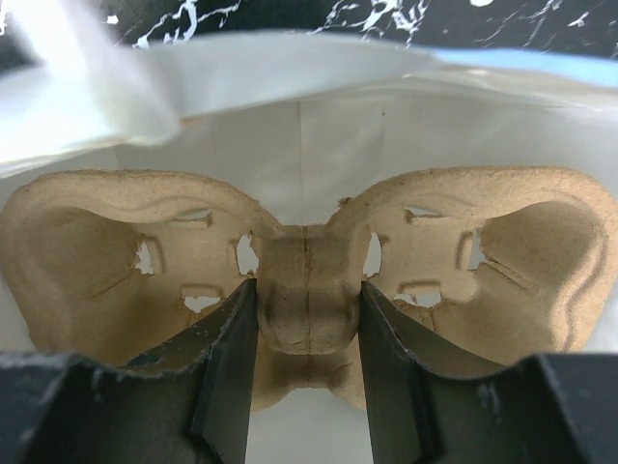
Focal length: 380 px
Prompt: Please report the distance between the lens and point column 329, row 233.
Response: Somewhere near 12.6 cm.

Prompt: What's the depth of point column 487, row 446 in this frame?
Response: Around 4.2 cm.

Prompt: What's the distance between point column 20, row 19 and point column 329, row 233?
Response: It comes to 24.7 cm.

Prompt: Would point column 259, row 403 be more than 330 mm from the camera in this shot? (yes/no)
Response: No

